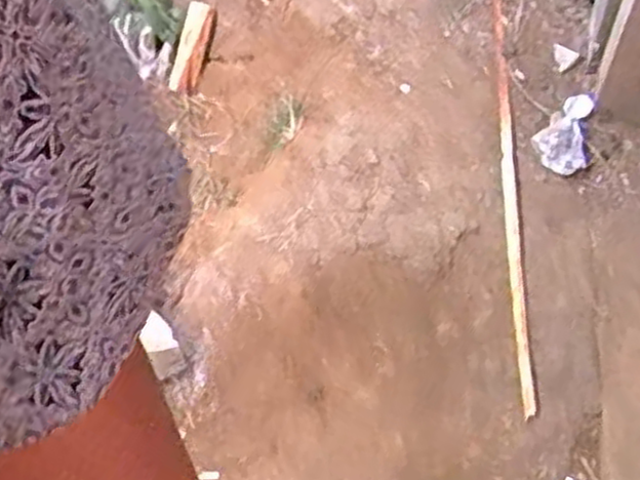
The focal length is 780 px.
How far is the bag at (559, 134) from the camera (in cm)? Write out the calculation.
Edge pixels: (567, 97), (567, 176)
Physical span ≈ 13.6 cm
Span in the image = 176 - 97 = 79 px
Depth = focal length × physical span / span in the image = 780 × 13.6 / 79 = 134.3 cm
